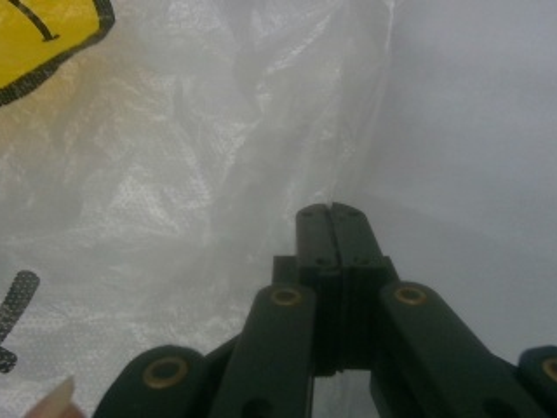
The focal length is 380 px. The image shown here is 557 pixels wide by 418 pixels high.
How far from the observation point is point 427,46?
6.97 inches

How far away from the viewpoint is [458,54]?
0.17 metres

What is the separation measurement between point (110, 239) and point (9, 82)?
0.09 meters

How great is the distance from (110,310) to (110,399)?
0.330ft

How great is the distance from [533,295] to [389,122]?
0.09 meters

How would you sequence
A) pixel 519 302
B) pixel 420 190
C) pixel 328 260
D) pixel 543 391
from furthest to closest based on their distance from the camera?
pixel 420 190 → pixel 519 302 → pixel 328 260 → pixel 543 391

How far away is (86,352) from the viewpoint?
131 mm

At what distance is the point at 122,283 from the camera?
14.9 centimetres

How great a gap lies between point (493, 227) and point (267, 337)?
123 millimetres

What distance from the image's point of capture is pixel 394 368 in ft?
0.22

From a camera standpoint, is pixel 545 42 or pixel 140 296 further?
pixel 545 42

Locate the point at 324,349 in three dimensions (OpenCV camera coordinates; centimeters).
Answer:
(1.0, 3.0, 8.1)

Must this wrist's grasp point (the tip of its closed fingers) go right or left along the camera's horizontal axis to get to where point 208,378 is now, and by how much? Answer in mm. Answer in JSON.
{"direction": "left", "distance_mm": 24}

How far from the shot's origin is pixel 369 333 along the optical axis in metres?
0.08

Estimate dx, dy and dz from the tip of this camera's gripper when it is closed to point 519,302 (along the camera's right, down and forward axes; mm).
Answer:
(76, 28, 24)

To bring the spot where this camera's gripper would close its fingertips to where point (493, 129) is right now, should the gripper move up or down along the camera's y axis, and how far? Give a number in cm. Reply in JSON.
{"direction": "up", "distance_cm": 4.1}

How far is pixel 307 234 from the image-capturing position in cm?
9.4

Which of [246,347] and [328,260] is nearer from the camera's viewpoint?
[246,347]

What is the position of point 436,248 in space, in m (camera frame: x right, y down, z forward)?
(0.062, 0.015, 0.147)

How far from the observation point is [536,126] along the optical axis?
0.16 metres

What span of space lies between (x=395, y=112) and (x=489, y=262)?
0.249 ft

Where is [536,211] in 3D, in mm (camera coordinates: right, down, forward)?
(103, 1, 146)

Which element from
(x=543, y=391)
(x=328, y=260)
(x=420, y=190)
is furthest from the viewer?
(x=420, y=190)

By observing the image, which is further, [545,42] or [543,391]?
[545,42]

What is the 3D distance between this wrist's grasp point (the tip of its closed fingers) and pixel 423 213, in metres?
0.06

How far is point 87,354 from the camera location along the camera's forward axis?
13.0 centimetres
